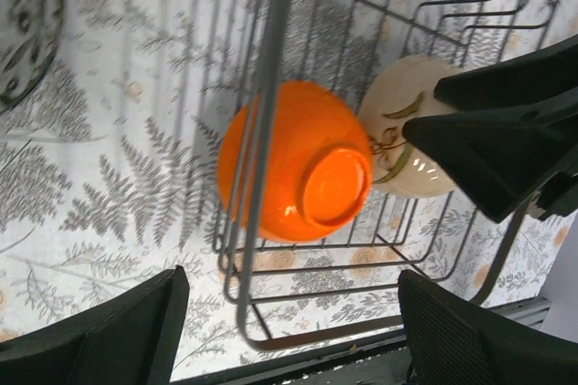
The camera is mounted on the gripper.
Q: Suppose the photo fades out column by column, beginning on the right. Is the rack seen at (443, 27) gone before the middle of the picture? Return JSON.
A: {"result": "yes"}
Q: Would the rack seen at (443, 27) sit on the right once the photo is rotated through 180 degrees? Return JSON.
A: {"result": "no"}
